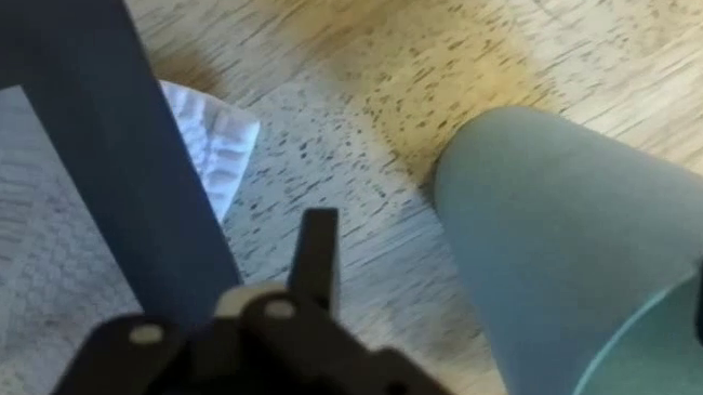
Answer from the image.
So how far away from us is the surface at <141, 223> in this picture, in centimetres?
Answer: Somewhere near 20.7 cm.
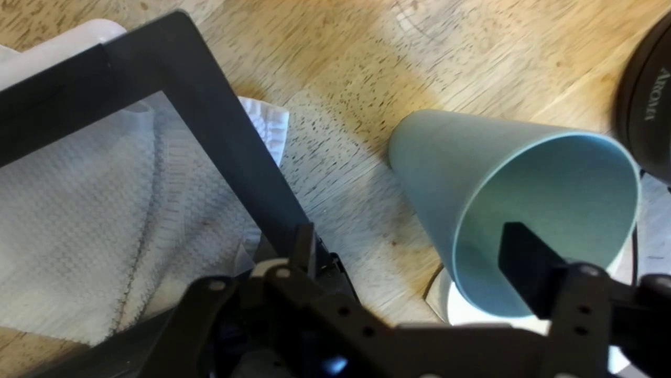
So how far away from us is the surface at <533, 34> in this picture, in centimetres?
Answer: Somewhere near 26.2 cm.
